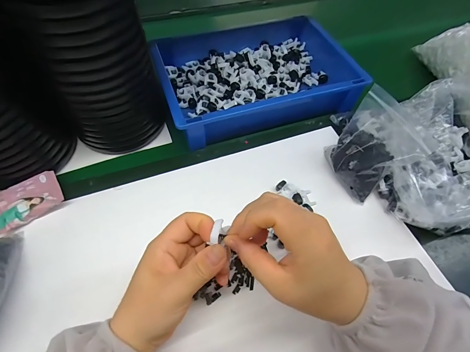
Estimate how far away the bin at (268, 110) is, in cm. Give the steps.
Opposite edges: (173, 121), (365, 71)
True size: about 34.0 cm
Apparent size = sqrt((365 - 173)^2 + (121 - 71)^2) = 198 px
Focal length: about 280 px
Distance from the camera = focal length * true size / apparent size = 280 * 34.0 / 198 = 48.1 cm
